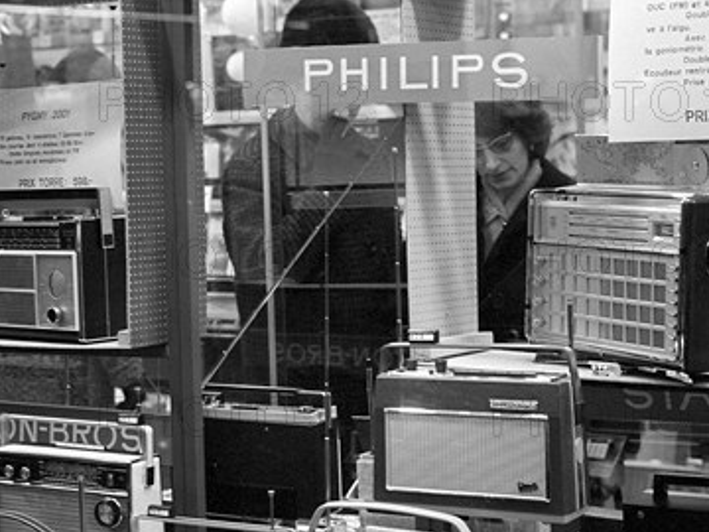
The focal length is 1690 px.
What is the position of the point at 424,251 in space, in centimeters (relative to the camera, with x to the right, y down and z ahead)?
(15, -3, 359)

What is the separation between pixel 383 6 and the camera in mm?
4334

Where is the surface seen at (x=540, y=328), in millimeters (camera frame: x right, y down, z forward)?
(378, 126, 3454)

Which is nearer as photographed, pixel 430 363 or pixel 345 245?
pixel 430 363

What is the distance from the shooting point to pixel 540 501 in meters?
3.11

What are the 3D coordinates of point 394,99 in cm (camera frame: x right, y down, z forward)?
(8, -34, 349)

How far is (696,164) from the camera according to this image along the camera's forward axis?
10.9ft

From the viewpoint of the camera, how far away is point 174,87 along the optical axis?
3850 mm

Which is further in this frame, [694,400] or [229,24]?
[229,24]

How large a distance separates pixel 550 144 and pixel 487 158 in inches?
6.0

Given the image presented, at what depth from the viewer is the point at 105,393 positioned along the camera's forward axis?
13.6ft

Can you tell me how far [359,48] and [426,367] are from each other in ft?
2.26

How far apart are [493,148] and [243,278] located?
0.75m

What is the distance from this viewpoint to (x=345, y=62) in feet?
11.6

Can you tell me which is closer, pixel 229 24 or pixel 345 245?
pixel 345 245

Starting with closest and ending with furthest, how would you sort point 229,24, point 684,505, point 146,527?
point 684,505
point 146,527
point 229,24

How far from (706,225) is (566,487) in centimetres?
55

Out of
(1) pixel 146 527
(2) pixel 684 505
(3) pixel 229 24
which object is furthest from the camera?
(3) pixel 229 24

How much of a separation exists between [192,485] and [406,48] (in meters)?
1.12

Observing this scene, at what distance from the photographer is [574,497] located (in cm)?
312

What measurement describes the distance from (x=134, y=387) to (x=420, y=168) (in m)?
0.95

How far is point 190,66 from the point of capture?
387cm

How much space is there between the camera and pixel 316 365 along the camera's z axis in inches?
158
